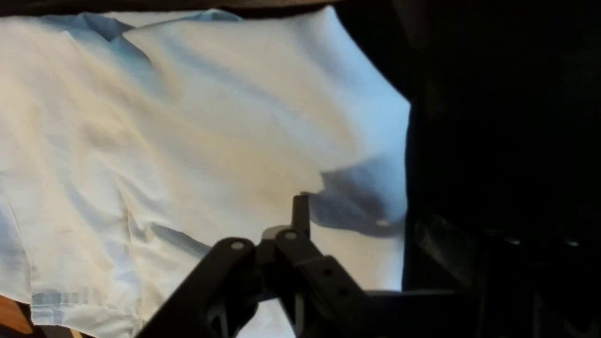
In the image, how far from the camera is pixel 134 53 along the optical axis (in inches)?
6.92

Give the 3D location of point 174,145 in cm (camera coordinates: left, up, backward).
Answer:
(7.0, 1.5, -19.1)

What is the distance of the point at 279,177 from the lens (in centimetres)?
17.2

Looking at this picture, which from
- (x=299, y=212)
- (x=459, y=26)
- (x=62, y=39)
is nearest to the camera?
(x=459, y=26)

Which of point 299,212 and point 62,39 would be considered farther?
point 62,39

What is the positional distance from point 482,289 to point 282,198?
0.106 m

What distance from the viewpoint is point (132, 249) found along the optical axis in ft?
0.792

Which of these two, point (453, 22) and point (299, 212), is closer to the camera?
point (453, 22)

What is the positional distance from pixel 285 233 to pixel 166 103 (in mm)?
101

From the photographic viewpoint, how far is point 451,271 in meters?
0.131

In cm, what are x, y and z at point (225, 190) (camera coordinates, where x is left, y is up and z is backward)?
(4.2, -1.1, -19.1)

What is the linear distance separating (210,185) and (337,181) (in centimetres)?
7.7

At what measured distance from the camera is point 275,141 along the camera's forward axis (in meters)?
0.162

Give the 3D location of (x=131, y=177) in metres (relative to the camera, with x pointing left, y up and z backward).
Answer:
(0.106, -0.004, -0.216)

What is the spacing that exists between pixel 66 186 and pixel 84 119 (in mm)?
62

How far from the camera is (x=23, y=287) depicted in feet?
0.991

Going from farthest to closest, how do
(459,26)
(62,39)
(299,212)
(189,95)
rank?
1. (62,39)
2. (189,95)
3. (299,212)
4. (459,26)

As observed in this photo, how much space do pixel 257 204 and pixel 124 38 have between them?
0.109 metres

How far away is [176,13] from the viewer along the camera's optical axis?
0.161 meters

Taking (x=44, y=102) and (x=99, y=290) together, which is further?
(x=99, y=290)

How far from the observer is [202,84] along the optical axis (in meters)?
0.163

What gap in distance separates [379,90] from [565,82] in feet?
0.197

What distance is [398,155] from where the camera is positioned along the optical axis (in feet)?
0.465
